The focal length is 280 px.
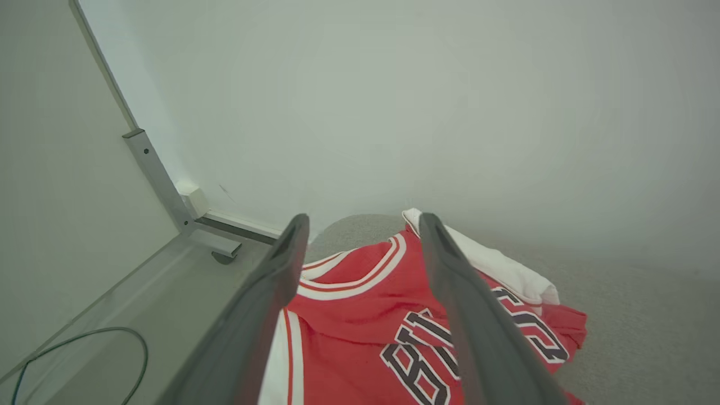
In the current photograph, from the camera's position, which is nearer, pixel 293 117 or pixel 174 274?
pixel 293 117

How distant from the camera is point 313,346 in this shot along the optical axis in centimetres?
22.6

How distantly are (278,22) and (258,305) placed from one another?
50.0cm

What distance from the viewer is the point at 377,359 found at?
0.692 feet

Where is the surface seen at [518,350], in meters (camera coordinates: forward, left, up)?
(0.060, -0.035, -0.030)

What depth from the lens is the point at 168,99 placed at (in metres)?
0.594

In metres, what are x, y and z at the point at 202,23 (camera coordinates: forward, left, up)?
(0.473, 0.282, 0.339)

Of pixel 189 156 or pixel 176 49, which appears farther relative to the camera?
pixel 189 156

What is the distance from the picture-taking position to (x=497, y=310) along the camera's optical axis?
7.0 cm

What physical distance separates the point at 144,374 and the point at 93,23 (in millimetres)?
757

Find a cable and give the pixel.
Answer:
(84, 334)

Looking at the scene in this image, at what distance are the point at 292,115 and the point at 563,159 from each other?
454mm

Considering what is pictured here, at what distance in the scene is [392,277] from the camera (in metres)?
0.249

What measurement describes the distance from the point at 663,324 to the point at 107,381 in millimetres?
911

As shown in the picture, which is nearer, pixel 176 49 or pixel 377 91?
pixel 377 91

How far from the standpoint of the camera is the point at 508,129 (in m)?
0.404

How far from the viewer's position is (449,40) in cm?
36.8

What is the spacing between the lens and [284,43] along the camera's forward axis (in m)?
0.445
